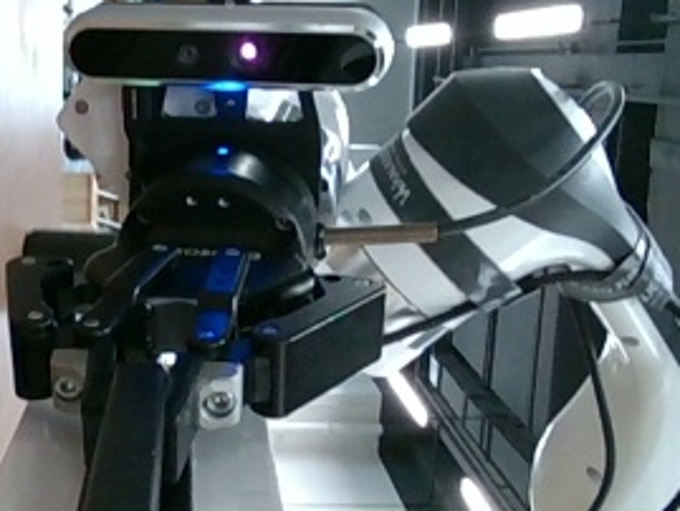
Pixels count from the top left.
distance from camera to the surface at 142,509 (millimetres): 165
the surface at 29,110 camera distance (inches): 40.8
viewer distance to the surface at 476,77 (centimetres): 48.3
